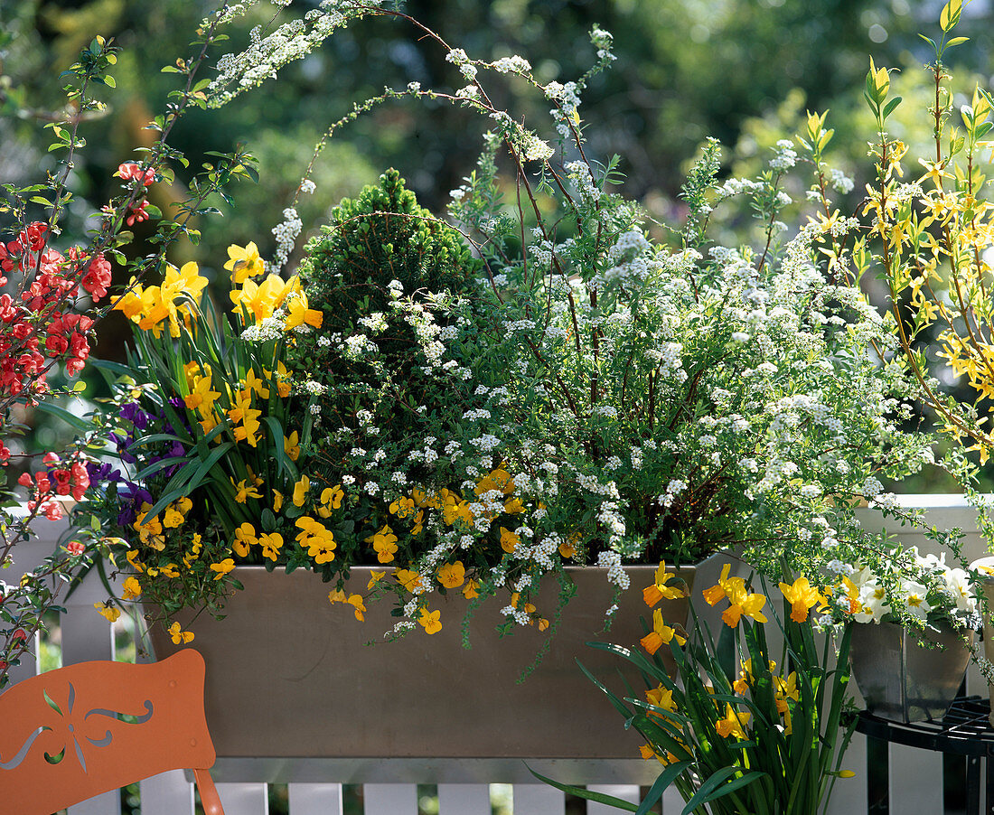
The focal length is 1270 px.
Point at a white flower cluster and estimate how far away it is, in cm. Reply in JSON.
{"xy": [286, 236], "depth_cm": 177.5}
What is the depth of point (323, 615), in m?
1.79
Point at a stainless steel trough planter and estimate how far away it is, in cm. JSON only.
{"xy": [414, 678], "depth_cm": 180.0}
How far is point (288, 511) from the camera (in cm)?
175.8
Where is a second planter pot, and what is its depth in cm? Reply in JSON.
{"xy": [907, 669], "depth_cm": 176.9}
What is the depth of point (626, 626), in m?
1.78
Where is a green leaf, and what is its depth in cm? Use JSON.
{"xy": [586, 793], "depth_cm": 178.9}
